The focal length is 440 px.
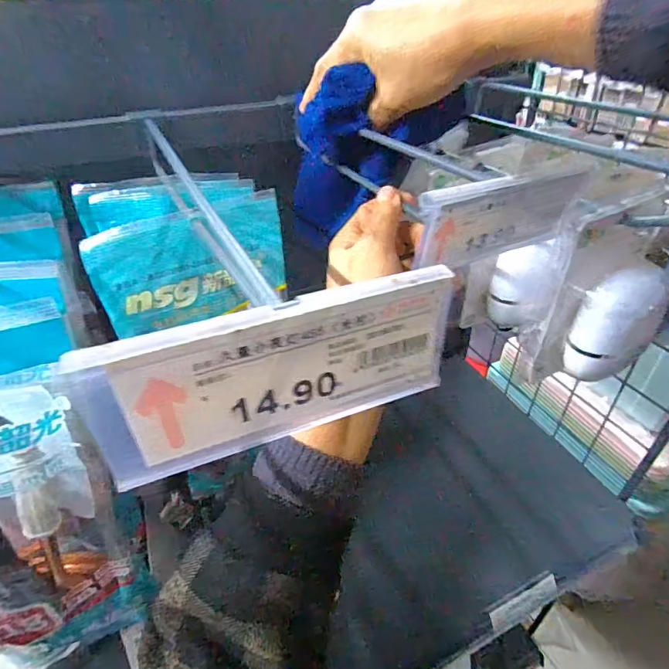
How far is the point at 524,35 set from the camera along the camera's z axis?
0.714ft

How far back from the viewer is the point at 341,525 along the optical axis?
0.258 m

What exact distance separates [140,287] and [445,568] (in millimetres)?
500

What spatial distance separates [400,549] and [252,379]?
0.511 m

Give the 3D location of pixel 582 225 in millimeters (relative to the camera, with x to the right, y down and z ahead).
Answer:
(133, -58, 236)

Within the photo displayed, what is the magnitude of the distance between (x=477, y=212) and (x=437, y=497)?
487mm

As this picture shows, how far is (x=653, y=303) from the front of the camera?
0.872 ft

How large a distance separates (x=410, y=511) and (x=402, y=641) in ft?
0.472

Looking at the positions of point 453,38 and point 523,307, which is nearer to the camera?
point 453,38

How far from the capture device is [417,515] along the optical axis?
1.892 feet

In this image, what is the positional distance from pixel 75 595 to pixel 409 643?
14.46 inches

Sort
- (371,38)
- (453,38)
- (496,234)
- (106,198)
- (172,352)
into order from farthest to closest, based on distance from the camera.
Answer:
(106,198) > (371,38) > (453,38) > (496,234) > (172,352)

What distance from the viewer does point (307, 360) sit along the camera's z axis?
12.3 centimetres

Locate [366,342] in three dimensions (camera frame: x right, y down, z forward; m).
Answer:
(0.009, 0.002, 0.128)

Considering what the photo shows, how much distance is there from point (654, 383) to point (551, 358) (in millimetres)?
304

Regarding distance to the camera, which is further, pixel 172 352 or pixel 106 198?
pixel 106 198

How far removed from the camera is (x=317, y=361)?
125mm

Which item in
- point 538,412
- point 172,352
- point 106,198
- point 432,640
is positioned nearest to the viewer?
point 172,352

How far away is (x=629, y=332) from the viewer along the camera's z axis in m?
0.269

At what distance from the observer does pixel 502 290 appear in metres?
0.322

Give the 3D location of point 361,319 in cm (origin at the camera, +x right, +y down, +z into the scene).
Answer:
(0.8, -0.4, 12.1)

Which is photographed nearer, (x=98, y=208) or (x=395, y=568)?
(x=98, y=208)

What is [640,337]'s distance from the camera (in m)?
0.272
